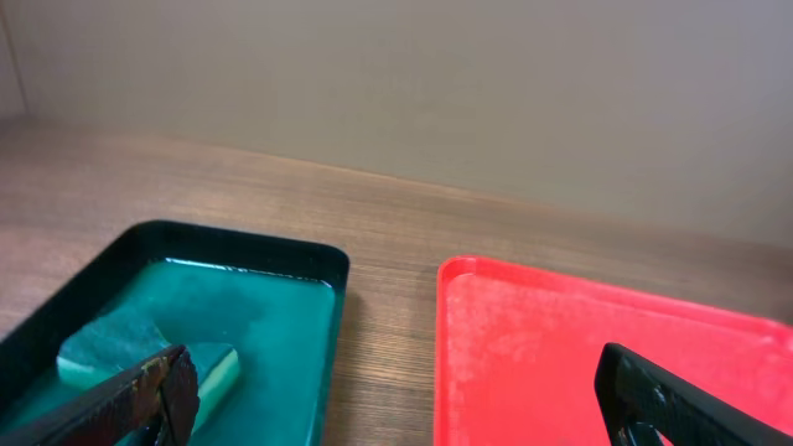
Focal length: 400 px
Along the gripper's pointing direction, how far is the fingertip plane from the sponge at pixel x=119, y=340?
0.119 meters.
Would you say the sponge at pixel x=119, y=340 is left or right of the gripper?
Left.
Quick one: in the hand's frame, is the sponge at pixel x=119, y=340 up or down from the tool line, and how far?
0.101 meters down.
